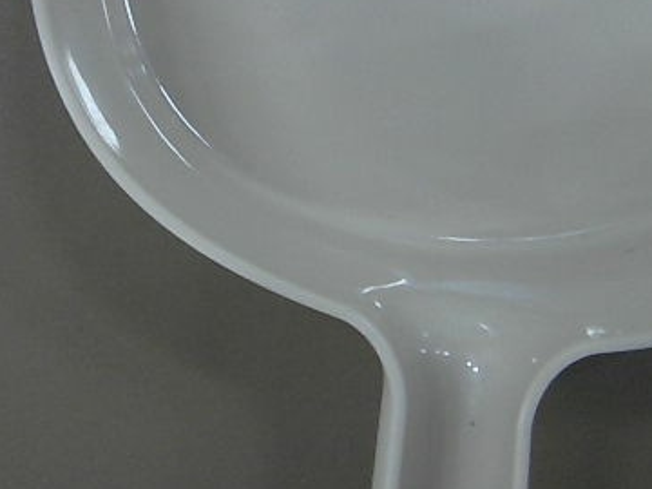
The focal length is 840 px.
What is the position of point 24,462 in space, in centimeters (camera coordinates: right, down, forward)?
(-8.9, 6.4, 24.6)

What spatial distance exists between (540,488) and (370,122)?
0.113m

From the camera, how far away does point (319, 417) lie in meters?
0.247

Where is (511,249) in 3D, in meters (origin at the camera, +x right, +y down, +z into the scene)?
(0.051, 0.001, 0.240)

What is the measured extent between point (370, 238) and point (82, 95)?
9.0cm

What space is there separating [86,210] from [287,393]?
3.08 inches

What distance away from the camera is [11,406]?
244 millimetres

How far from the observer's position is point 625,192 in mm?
240

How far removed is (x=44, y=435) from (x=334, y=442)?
8.5 centimetres

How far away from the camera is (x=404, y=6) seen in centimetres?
23.1

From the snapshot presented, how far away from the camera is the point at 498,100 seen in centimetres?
23.4

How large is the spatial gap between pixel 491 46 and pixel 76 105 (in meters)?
0.116

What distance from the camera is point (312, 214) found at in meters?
0.238

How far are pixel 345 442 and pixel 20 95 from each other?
0.137 metres

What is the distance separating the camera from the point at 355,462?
0.817 feet

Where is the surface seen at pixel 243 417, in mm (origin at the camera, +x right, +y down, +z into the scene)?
(-24, 50, 246)

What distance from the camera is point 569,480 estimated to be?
250mm

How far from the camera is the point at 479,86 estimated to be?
0.767 feet
